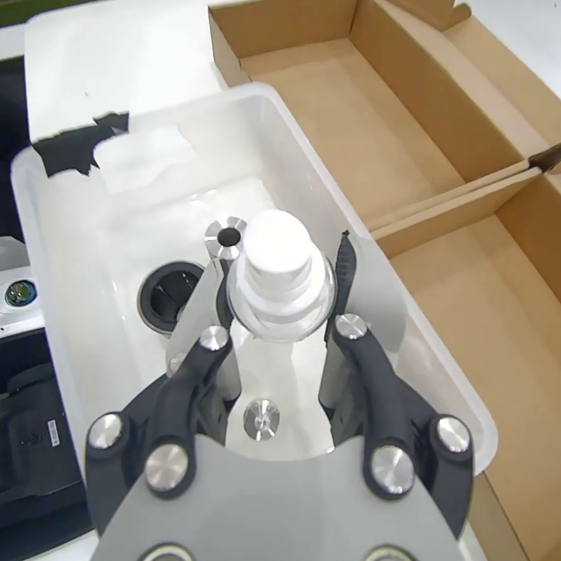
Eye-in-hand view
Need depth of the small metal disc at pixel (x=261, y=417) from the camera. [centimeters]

23.6

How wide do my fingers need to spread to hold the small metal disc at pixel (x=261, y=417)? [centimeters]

2.8

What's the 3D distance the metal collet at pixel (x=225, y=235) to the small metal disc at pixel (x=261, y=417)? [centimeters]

14.6

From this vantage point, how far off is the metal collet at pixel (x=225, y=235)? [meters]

0.237

